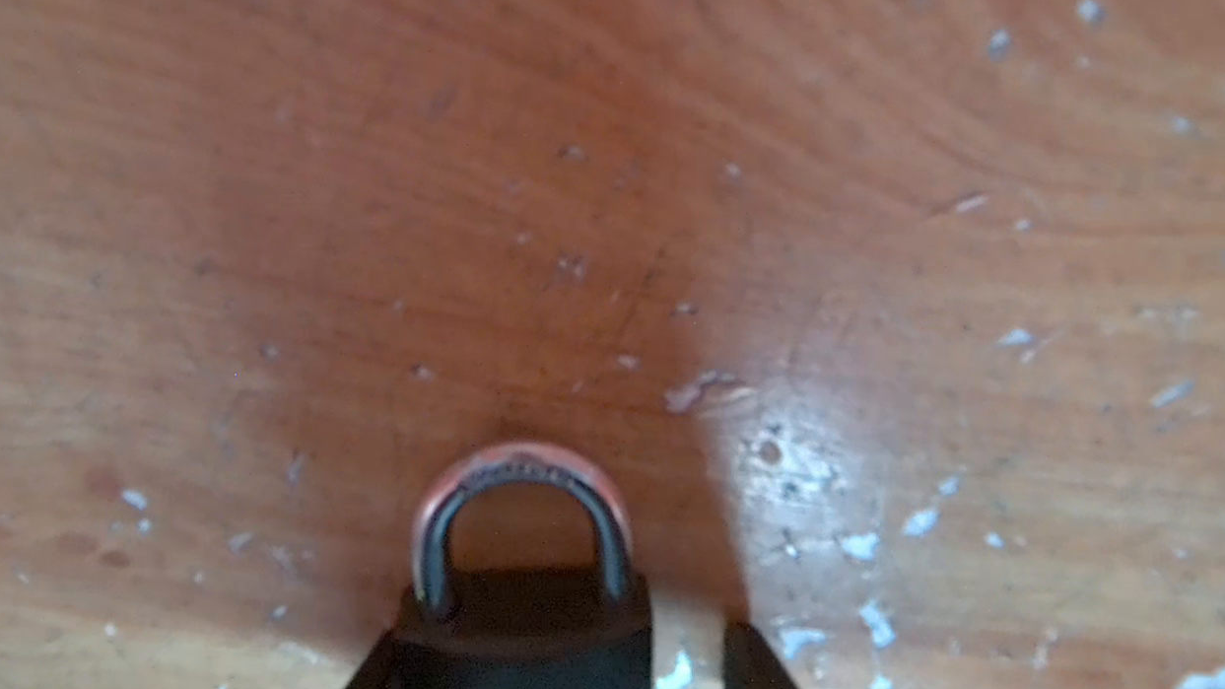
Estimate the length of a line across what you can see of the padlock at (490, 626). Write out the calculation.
True size: about 3.2 cm
Opposite edges: (396, 626), (650, 626)
Size in pixels = 650 - 396 = 254 px
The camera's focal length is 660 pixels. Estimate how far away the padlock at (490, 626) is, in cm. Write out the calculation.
Distance from the camera = focal length * true size / size in pixels = 660 * 3.2 / 254 = 8.3 cm
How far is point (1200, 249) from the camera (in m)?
0.08
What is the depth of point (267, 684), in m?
0.10
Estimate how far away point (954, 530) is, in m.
0.09
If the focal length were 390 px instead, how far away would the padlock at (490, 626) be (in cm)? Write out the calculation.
Distance from the camera = focal length * true size / size in pixels = 390 * 3.2 / 254 = 4.9 cm
